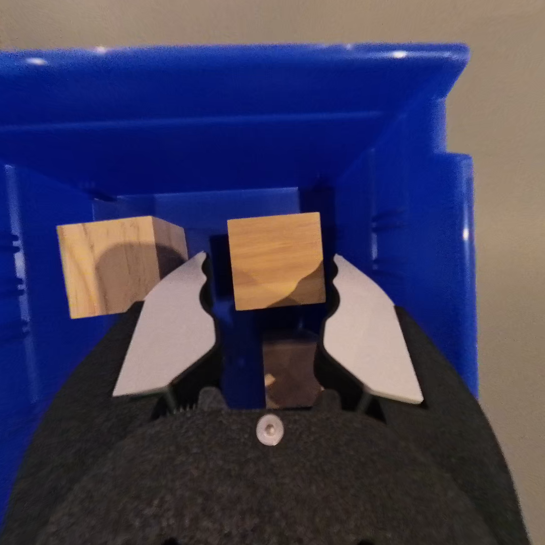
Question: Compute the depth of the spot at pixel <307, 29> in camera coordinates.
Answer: Its depth is about 171 millimetres.

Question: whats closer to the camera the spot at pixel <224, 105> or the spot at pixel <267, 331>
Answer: The nearer one is the spot at pixel <224, 105>.

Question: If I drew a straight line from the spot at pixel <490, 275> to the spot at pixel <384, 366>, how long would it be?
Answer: About 186 millimetres.

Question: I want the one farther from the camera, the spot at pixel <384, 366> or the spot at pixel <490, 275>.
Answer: The spot at pixel <490, 275>, it's more distant.

